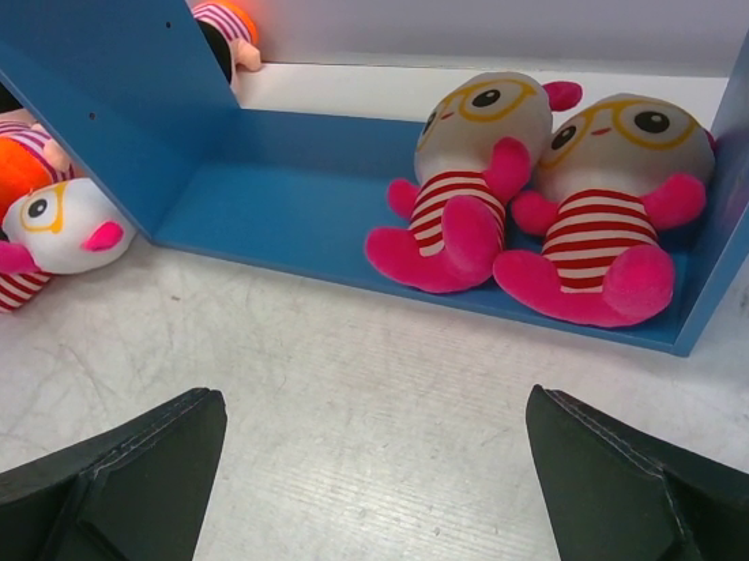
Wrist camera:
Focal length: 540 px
[request] remaining gripper advance to the toy seen at (625, 169)?
1: 0.414 m
2: 0.230 m
3: 1.340 m
4: 0.745 m
[reply] 2
[request] Is the toy seen at (625, 169) right of the gripper or left of it?
1: right
2: left
[reply] 1
